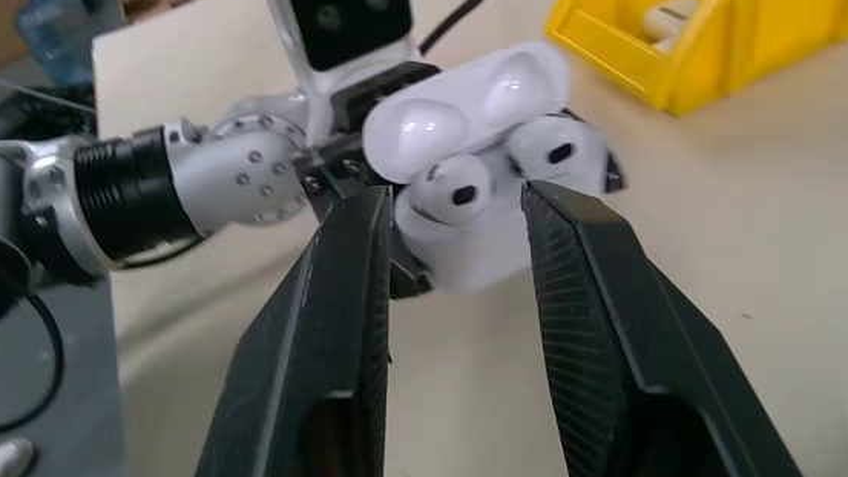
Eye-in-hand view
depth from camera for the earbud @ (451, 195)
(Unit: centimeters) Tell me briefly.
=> From where the picture was taken, the earbud @ (451, 195) is about 15.1 centimeters away.
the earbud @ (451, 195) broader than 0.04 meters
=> no
